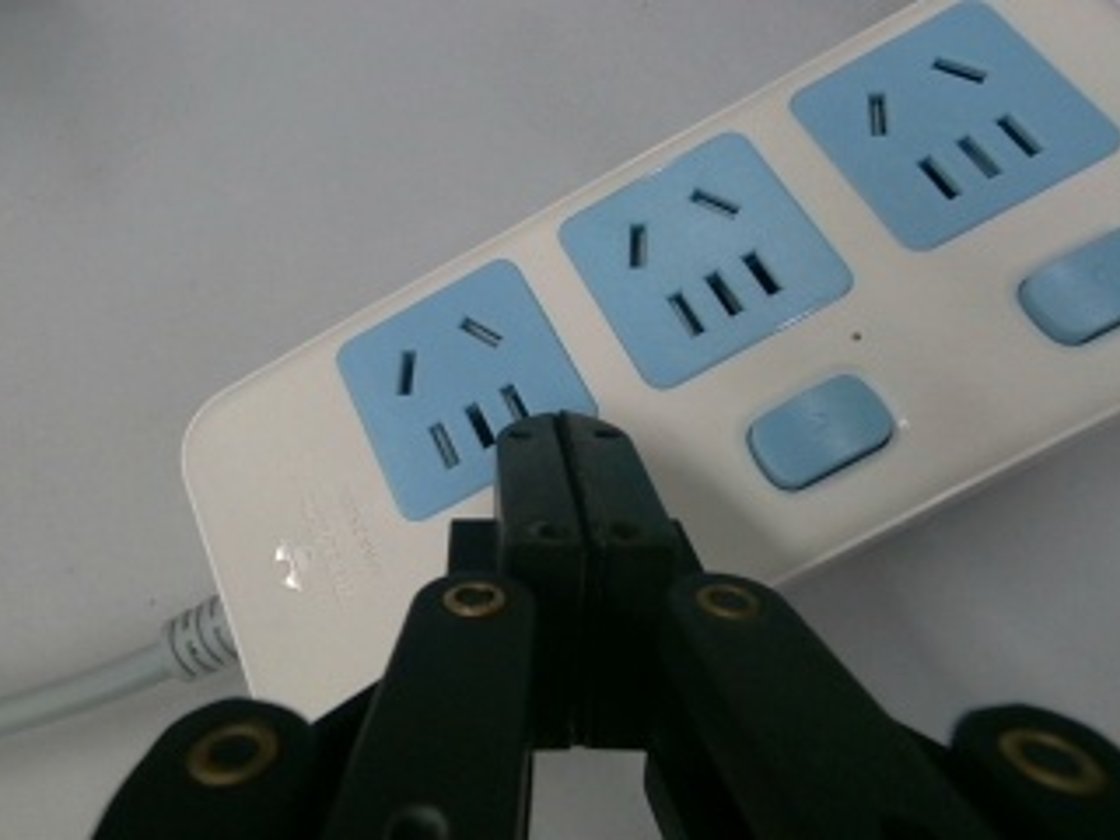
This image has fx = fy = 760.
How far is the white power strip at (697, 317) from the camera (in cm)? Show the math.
Physical size ≈ 6.9 cm
Endpoints: (621, 168), (822, 560)
Size in the image = √((822 − 621)² + (560 − 168)²) = 441 px
Distance = focal length × physical size ÷ size in the image = 760 × 6.9 ÷ 441 = 11.9 cm
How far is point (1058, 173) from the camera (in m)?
0.11
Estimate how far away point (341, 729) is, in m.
0.07
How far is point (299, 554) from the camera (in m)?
0.12
